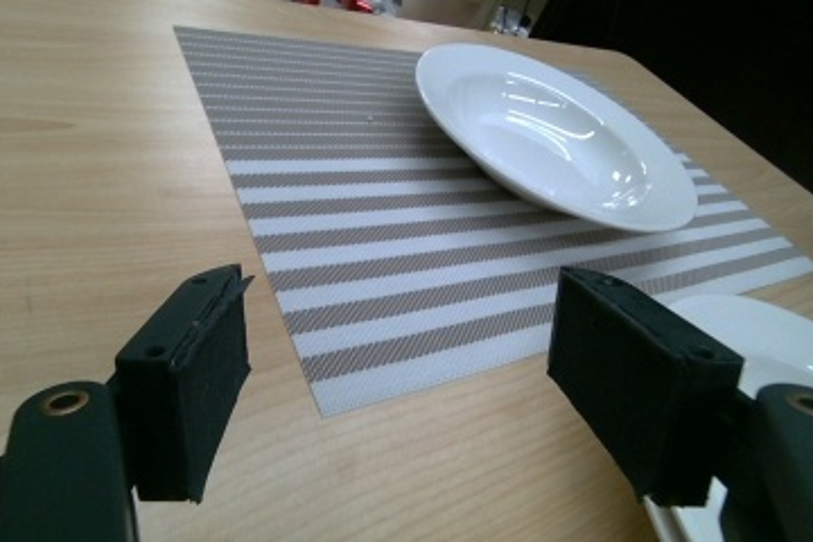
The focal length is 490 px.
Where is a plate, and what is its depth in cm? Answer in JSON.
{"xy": [565, 147], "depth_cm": 38.6}
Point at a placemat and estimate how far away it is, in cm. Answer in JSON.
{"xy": [412, 254], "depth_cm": 25.8}
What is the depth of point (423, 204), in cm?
29.1
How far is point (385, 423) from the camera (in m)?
0.19
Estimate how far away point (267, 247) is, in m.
0.23
